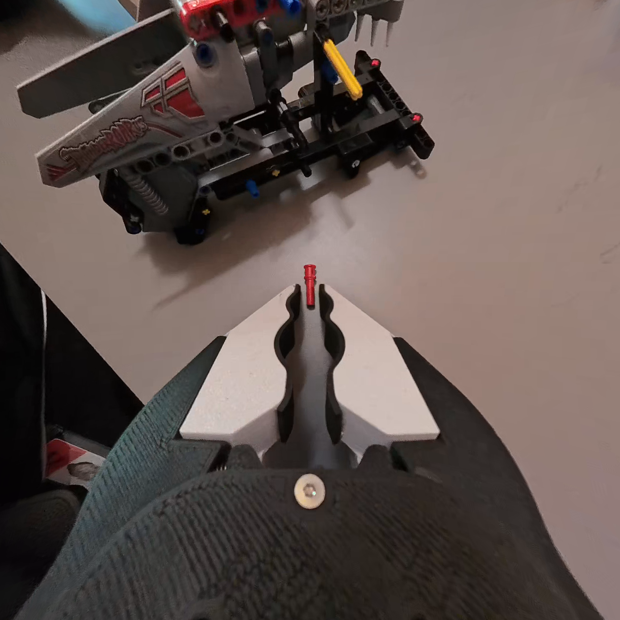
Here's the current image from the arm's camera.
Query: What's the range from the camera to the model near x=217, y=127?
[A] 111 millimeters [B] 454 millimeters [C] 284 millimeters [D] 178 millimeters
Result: [A]
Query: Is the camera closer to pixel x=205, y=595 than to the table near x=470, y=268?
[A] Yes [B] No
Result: [A]
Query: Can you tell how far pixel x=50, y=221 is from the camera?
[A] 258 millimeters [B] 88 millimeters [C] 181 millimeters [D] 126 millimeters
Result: [C]
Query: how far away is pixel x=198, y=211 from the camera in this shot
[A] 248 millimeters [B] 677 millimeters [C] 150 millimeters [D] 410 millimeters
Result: [C]
